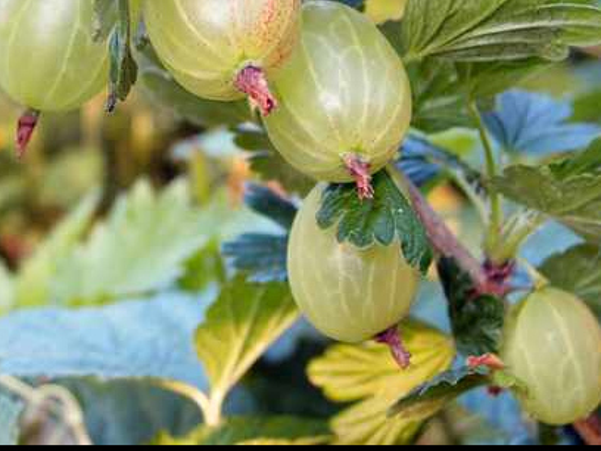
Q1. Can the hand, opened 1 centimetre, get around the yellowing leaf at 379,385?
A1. no

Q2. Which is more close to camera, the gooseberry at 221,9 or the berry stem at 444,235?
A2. Looks like the gooseberry.

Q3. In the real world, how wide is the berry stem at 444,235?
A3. Something like 0.3 centimetres.

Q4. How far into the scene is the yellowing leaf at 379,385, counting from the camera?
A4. 24.7 centimetres.

